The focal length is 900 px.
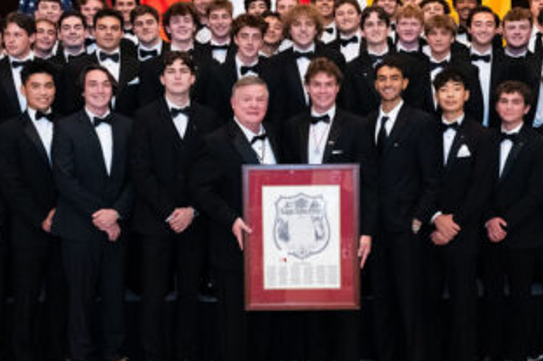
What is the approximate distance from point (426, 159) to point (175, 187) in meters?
1.47

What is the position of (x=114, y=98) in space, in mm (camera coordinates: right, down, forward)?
(-1065, -557, 6119)

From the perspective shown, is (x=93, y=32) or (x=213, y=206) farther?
(x=93, y=32)

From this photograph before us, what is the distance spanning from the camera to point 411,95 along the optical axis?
19.4ft

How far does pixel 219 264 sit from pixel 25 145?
52.9 inches

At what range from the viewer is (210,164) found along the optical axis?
16.7 ft

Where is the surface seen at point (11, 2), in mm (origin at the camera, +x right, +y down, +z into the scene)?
(-2527, -1731, 8773)

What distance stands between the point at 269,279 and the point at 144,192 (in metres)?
0.92

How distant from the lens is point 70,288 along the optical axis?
5.41 metres

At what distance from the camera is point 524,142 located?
5.27 m

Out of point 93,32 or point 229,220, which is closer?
point 229,220

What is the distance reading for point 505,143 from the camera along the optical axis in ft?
17.5

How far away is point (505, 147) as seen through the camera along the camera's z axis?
534cm

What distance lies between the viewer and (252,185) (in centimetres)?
483

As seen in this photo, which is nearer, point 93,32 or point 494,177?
point 494,177

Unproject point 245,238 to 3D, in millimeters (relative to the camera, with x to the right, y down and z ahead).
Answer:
(-142, 313, 4917)

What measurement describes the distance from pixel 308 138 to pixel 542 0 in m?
2.71

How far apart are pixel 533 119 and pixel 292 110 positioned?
1.67 meters

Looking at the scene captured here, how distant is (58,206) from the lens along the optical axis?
5.35 m

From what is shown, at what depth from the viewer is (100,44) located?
6.21 meters

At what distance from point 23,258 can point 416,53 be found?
290 cm
